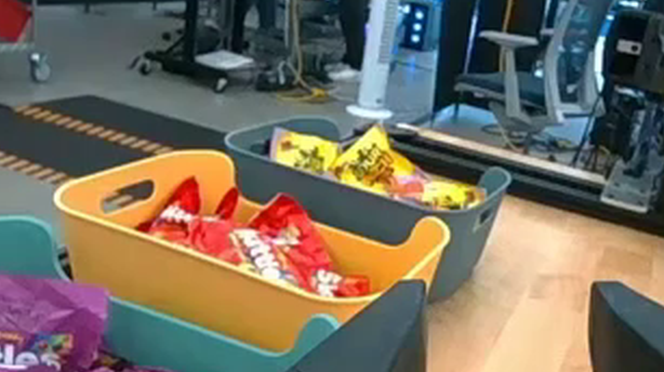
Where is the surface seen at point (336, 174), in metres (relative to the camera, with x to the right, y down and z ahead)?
(0.006, -0.010, 0.614)

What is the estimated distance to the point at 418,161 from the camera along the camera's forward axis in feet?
2.674

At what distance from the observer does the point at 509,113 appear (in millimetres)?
3529

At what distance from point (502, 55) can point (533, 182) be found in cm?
284.7

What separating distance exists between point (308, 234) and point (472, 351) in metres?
0.133

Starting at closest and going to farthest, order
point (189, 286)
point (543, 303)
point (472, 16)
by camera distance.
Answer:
1. point (189, 286)
2. point (543, 303)
3. point (472, 16)

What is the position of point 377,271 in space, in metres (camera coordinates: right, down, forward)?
(0.031, 0.056, 0.463)

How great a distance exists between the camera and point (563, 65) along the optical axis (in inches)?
132.42

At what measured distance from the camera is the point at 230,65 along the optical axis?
4.840 m

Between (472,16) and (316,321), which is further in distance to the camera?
(472,16)

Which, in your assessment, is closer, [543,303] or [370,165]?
[543,303]

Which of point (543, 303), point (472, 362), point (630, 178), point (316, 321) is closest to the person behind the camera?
point (316, 321)

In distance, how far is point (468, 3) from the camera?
363.5cm

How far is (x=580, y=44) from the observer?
3314mm

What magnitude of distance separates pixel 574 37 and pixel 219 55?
2593 mm

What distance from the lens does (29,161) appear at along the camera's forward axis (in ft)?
10.653

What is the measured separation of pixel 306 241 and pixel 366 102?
392.6 centimetres

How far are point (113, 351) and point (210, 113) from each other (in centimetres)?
390.6

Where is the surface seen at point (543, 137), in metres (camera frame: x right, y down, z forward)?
(1.087, -0.251, 3.484)

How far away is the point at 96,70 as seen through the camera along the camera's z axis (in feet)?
15.600

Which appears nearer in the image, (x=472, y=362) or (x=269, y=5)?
(x=472, y=362)

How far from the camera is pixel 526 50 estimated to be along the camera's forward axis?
11.429 ft

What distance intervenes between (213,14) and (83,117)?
153.2 cm
